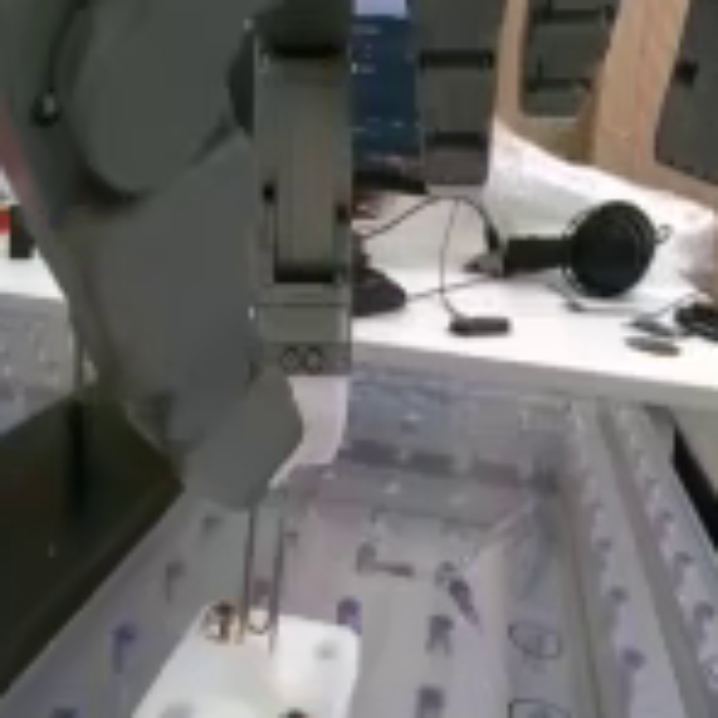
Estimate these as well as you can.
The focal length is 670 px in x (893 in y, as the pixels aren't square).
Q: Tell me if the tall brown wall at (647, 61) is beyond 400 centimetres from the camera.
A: no
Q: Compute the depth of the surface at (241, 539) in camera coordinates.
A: ~20.6 centimetres
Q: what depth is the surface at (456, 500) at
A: ~23.5 centimetres
